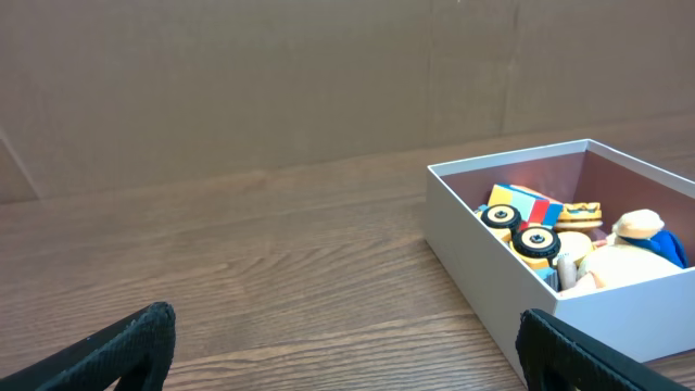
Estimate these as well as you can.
The spot at (534,261) and the spot at (342,36): which one is nearer to the camera? Answer: spot at (534,261)
The spot at (48,91) and the spot at (487,199): which one is nearer to the camera? Answer: spot at (487,199)
The spot at (593,211) and the spot at (527,125): which one is nearer to the camera? Answer: spot at (593,211)
Please tell me the depth of the spot at (28,32) as seen from the camera. [cm] No need to be exact. Leave out the unit. Answer: 46
Give an estimate of the distance between the spot at (527,125) and the spot at (48,91). [cm] No need to be exact. Leave out the unit. Answer: 77
